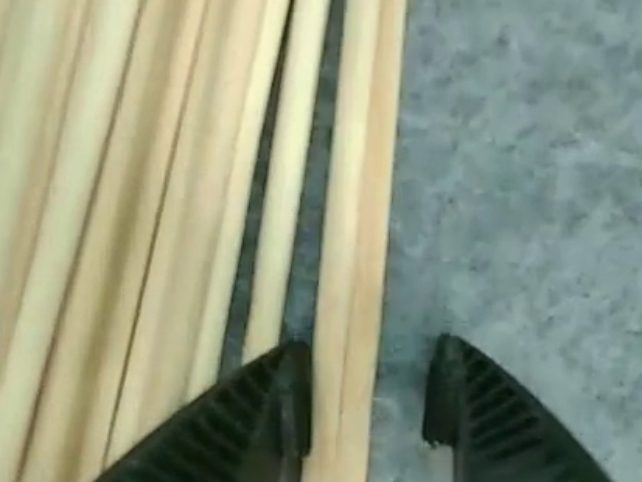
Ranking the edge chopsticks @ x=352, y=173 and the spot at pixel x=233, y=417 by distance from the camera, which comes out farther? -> the edge chopsticks @ x=352, y=173
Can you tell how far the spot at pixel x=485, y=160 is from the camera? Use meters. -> roughly 0.133 meters
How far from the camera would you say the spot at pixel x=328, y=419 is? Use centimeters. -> roughly 13.1 centimeters
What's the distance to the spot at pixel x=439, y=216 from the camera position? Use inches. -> roughly 5.3 inches
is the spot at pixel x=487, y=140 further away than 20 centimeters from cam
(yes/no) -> no
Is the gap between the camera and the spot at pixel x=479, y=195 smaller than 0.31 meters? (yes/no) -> yes
